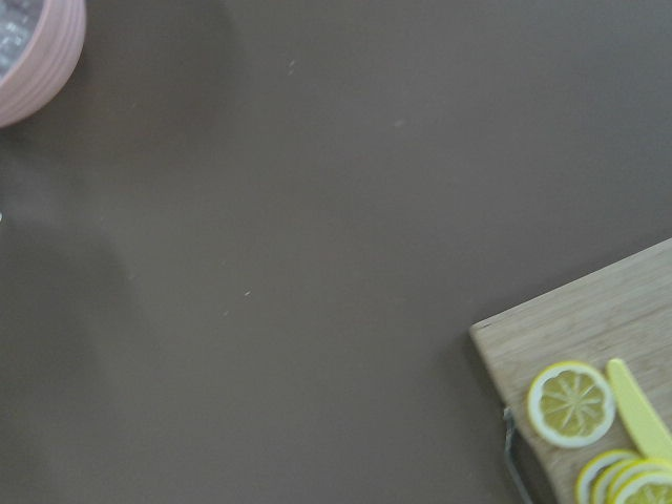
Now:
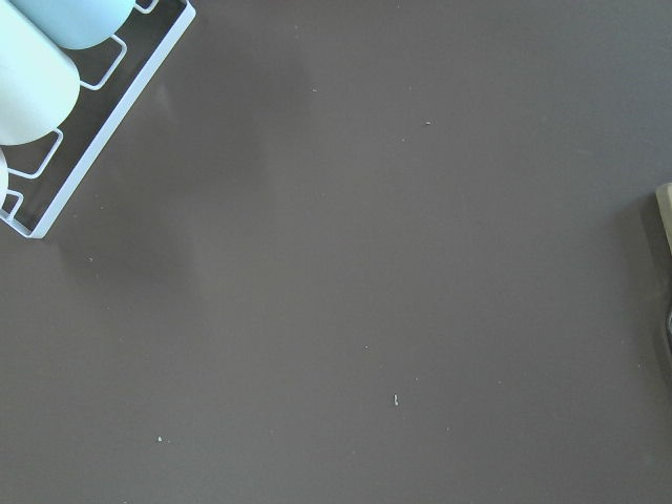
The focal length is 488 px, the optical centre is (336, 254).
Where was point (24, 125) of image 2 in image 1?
out of view
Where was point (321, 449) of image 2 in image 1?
out of view
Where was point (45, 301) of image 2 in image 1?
out of view
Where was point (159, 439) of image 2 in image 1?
out of view
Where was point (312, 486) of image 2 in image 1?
out of view
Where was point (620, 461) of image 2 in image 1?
out of view
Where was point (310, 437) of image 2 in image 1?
out of view
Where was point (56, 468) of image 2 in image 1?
out of view
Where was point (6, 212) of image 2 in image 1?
out of view
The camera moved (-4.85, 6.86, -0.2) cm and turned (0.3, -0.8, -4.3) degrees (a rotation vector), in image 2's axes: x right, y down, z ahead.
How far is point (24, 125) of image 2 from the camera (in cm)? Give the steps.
Match in image 1: out of view, so can't triangulate
Estimated depth ≈ 30.9 cm
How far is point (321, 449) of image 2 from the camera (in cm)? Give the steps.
Match in image 1: out of view, so can't triangulate
Estimated depth ≈ 36.6 cm
